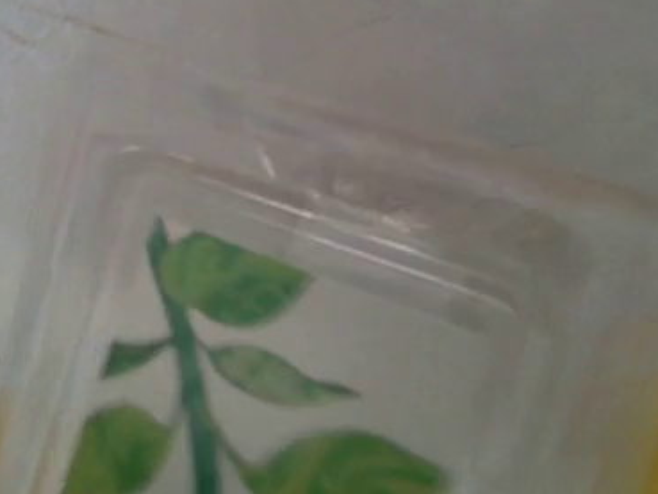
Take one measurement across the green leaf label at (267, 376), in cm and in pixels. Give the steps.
Physical span ~ 2.1 cm
Opposite edges: (207, 349), (324, 402)
Apparent span = sqrt((324 - 207)**2 + (402 - 349)**2) = 128 px
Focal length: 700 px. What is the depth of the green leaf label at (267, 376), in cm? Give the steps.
Distance from the camera = focal length * physical span / apparent span = 700 * 2.1 / 128 = 11.5 cm
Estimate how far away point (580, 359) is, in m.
0.097
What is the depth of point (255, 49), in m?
0.116
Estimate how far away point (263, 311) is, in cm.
11.4
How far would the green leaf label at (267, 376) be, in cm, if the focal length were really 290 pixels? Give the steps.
Distance from the camera = focal length * physical span / apparent span = 290 * 2.1 / 128 = 4.8 cm
